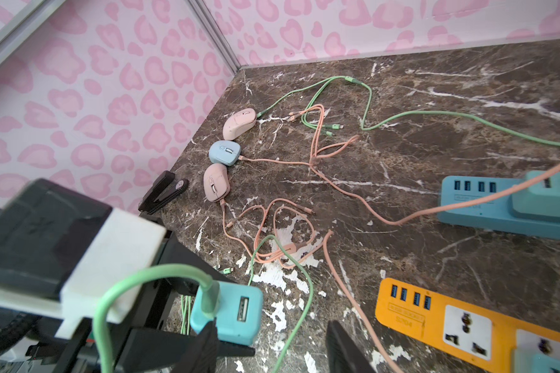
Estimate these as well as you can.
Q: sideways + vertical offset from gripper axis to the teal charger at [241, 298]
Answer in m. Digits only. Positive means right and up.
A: -0.017, -0.022
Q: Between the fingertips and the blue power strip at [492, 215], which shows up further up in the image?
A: the blue power strip at [492, 215]
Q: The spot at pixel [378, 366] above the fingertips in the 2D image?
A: no
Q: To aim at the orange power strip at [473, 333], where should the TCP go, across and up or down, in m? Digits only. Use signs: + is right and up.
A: 0.193, -0.116
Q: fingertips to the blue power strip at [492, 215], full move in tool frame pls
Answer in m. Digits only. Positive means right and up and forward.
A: 0.244, -0.040, 0.137
